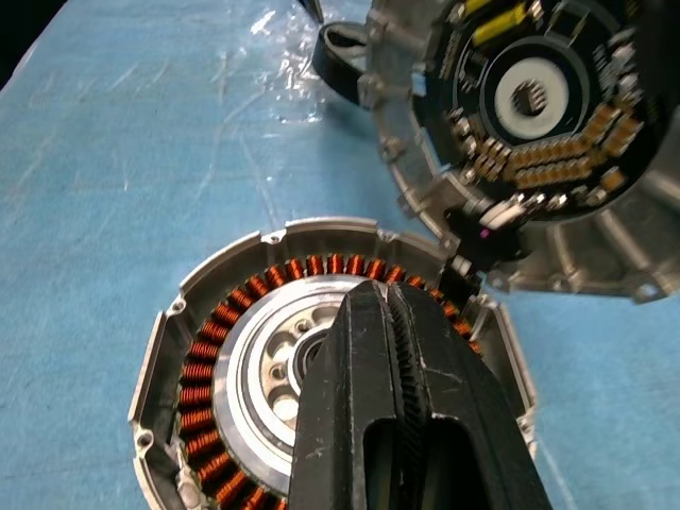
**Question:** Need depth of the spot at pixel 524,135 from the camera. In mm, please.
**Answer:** Its depth is about 93 mm.

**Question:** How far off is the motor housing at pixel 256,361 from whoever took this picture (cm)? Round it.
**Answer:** Close to 11 cm.

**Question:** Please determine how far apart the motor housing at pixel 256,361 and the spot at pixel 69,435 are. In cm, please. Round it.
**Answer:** Roughly 6 cm.

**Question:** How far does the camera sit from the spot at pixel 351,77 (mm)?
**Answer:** It's roughly 193 mm from the lens.

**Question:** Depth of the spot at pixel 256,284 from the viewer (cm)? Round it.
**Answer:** Roughly 13 cm.

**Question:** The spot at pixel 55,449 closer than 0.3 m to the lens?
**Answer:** yes

